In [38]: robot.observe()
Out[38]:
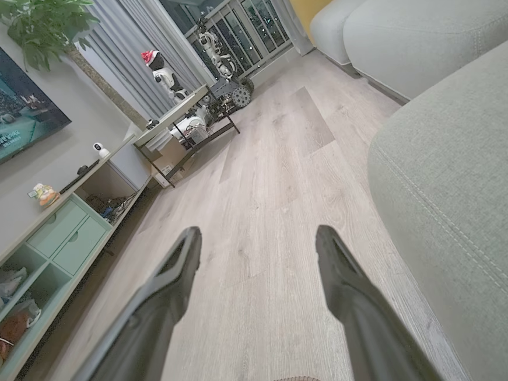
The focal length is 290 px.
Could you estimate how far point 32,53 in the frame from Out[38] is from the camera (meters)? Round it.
approximately 2.5 metres

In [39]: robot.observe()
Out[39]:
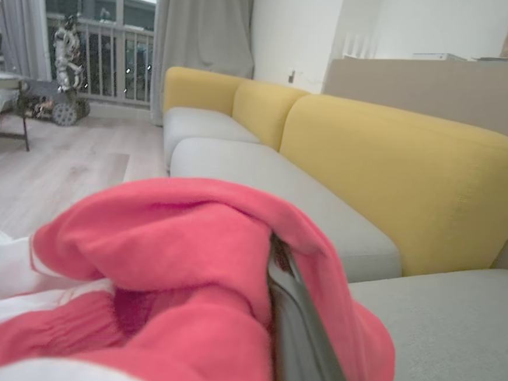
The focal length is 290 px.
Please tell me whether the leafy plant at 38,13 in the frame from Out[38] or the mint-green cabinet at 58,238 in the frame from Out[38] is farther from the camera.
the leafy plant

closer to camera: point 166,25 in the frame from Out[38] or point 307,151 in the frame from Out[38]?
point 307,151 in the frame from Out[38]

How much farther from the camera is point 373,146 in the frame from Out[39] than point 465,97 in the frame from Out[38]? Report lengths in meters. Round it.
0.6 metres

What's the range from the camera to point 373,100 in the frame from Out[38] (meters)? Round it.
approximately 1.4 metres

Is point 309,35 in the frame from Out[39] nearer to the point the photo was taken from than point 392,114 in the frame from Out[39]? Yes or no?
no

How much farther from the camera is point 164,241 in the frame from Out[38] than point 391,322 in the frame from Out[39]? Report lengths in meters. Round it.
1.1 metres

